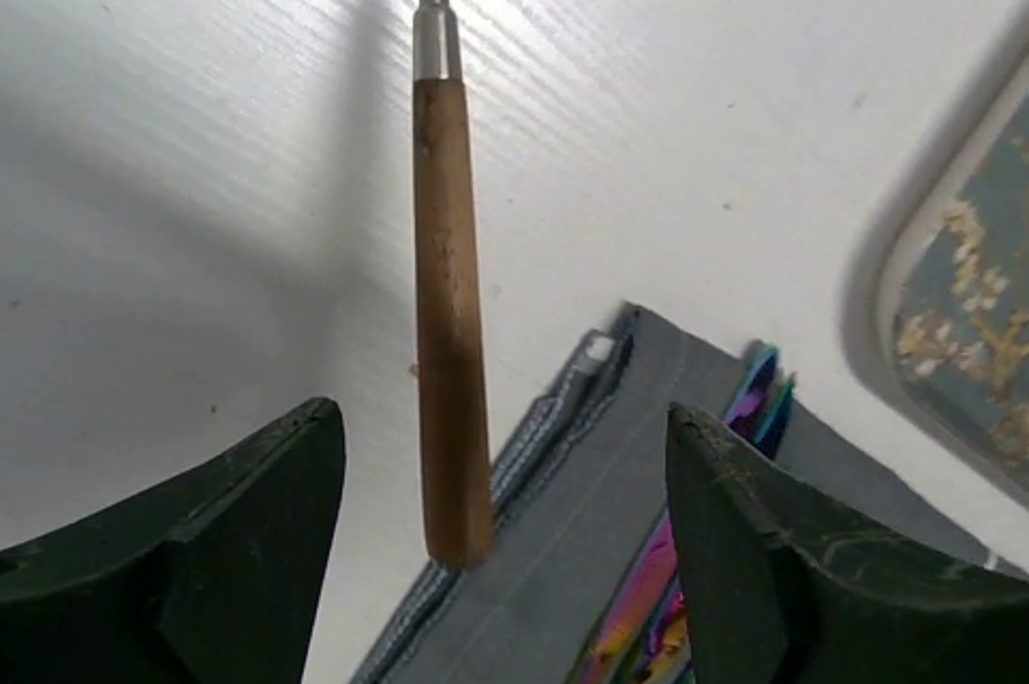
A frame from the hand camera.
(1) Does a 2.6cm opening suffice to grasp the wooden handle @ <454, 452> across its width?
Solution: yes
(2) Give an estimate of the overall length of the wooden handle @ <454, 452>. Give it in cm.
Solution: Roughly 9.8cm at its longest.
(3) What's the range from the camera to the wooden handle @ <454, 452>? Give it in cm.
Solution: The wooden handle @ <454, 452> sits about 16.7cm away.
